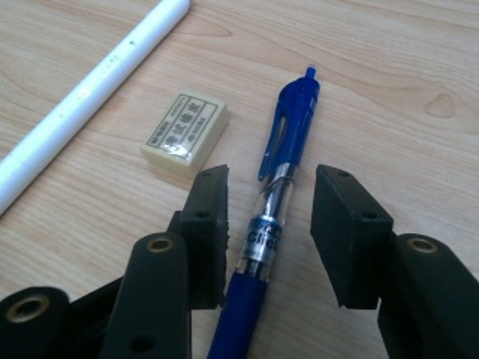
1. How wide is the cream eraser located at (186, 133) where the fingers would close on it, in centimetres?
roughly 2.3cm
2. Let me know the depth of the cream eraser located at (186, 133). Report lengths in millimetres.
125mm or so.
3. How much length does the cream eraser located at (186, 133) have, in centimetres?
Best guess, 3.3cm.
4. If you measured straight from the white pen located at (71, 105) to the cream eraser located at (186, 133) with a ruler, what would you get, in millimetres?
Best guess: 53mm.
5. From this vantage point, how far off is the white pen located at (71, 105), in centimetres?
13.6cm or so.
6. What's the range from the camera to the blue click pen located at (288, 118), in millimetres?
About 130mm from the camera.
